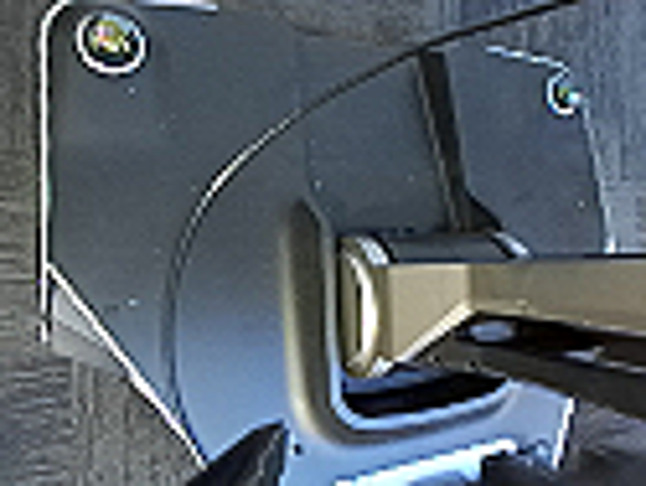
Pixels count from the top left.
Depth ordering question: point (x=534, y=240) in front of point (x=266, y=230) relative to the camera? no
Check whether the distance from the camera to point (x=452, y=95) exceeds 29 cm. yes
Give me the range from the camera to point (x=85, y=235). Roughly is fine. 38 cm
